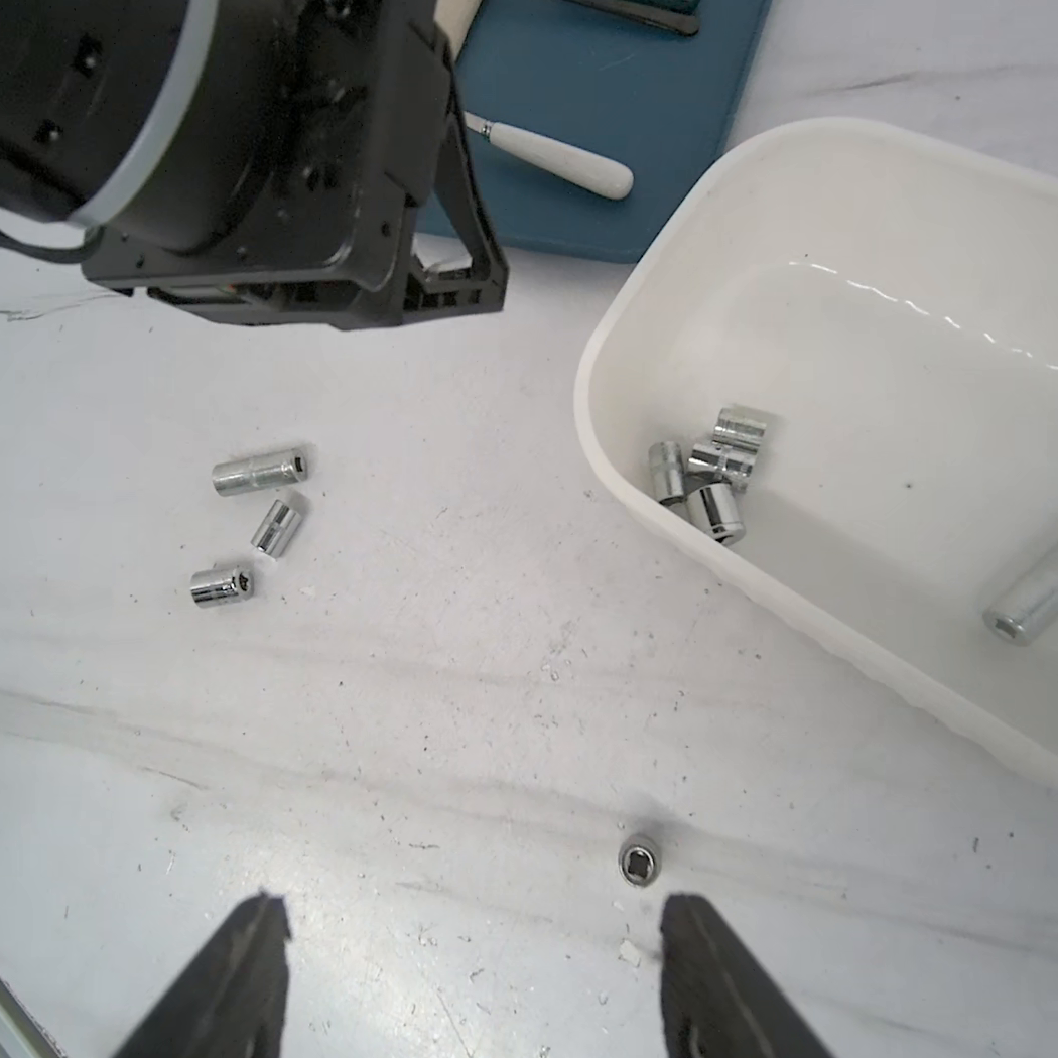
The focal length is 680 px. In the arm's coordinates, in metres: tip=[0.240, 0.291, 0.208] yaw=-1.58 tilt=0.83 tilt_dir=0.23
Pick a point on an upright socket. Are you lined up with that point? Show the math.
Upright socket: at (638, 862)
Going straight down, the gripper lands at: (598, 847)
Gap right in the picture ≈ 0.015 m
Gap up in the picture ≈ -0.003 m
Picture right, in the arm's axes = (cos(yaw), sin(yaw)) = (cos(-1.58), sin(-1.58)) = (-0.009, -1.000)
Picture up, in the arm's axes = (-sin(yaw), cos(yaw)) = (1.000, -0.009)
Move = gap right · picture right + gap up · picture up = 0.015 · (-0.009, -1.000) + (-0.003) · (1.000, -0.009) = (-0.003, -0.015) m
Target = tip + move = (0.240, 0.291) + (-0.003, -0.015) = (0.237, 0.276) m
Distance to move = √((-0.003)² + (-0.015)²) = 0.015 m
Lined up (within 0.02 m)? 0.015 < 0.02, so yes
